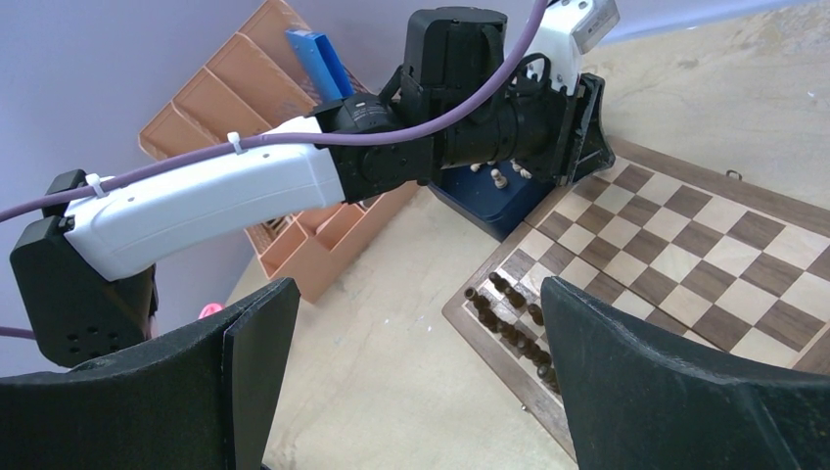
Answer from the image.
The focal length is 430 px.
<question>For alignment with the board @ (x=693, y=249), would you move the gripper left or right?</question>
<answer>right</answer>
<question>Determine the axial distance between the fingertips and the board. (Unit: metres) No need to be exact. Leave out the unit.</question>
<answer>0.15</answer>
